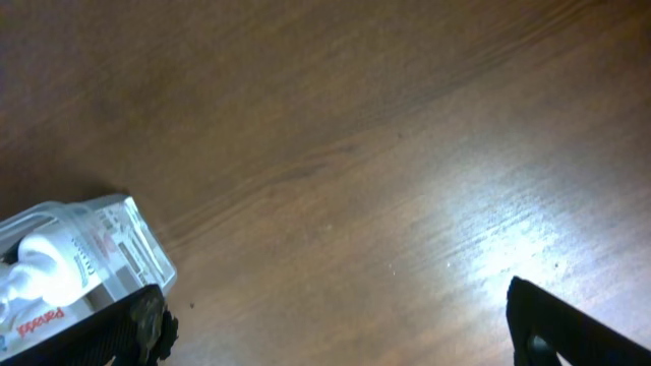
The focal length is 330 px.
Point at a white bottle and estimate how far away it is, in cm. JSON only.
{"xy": [53, 275], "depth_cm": 24.4}
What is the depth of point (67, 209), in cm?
25.0
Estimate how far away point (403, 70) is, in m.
0.316
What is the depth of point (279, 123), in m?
0.326
